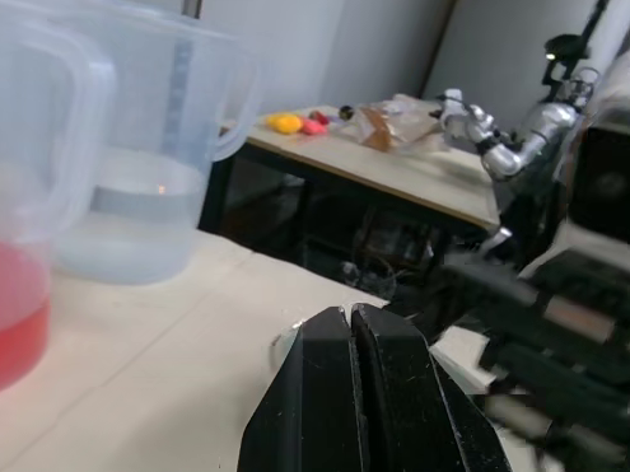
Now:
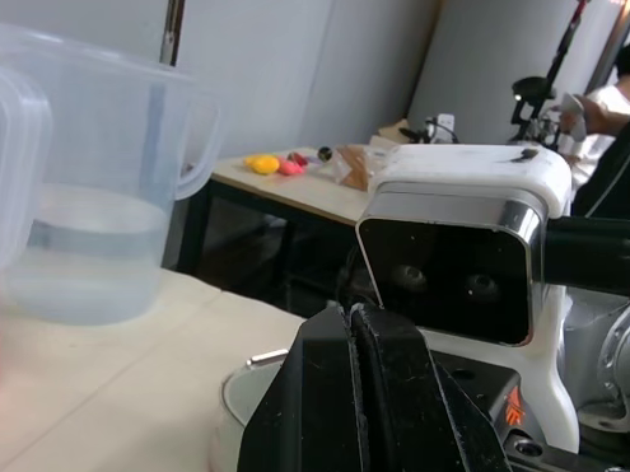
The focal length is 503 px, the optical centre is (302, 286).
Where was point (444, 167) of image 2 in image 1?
moved
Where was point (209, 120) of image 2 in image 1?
[245, 80]
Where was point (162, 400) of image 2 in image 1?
[205, 359]
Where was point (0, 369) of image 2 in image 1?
[50, 326]
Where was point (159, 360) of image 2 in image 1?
[199, 320]
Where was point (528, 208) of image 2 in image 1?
moved
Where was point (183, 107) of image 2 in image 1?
[225, 68]
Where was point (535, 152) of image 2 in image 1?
moved
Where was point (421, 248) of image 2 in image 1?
moved
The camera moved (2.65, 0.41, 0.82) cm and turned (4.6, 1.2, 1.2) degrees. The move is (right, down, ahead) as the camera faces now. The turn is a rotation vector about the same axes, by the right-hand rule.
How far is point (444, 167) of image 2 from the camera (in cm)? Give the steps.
Same point in image 1: it moved, so can't triangulate
Estimated depth: about 11.9 cm
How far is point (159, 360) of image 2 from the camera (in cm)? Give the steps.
Same point in image 1: (199, 320)
Lens distortion: small
Corrected for the turn = (199, 320) rotated by (-4.6, -1.2, -1.2) degrees = (188, 363)
Disparity in x = 188 - 159 = 29 px
Pixels from centre = 188 - 302 = -114 px
Depth = (focal length * move right - pixels from centre * move ahead) / disparity = (503 * 2.65 - (-114) * 0.82) / 29 = (1332.95 - (-93.48)) / 29 = 1426.43 / 29 = 49.2 cm
